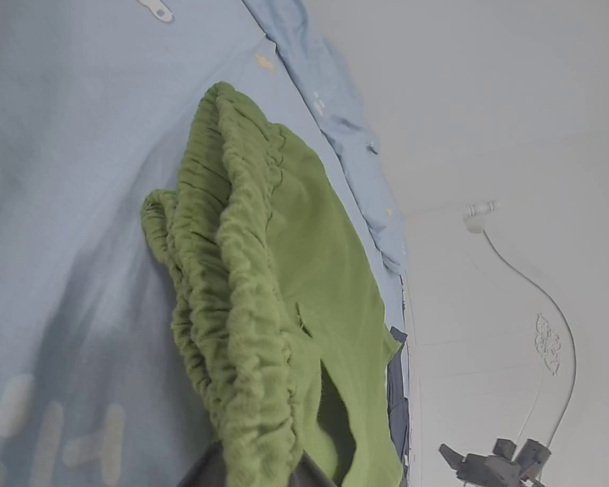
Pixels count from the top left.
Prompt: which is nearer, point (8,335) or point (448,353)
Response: point (8,335)

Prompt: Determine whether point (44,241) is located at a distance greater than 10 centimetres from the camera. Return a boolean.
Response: false

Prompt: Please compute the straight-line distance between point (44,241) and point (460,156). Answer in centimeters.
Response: 202.5

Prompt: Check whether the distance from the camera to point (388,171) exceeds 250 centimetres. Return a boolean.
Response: false

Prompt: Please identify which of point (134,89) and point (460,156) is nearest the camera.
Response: point (134,89)

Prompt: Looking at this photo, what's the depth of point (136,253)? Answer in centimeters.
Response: 8.9

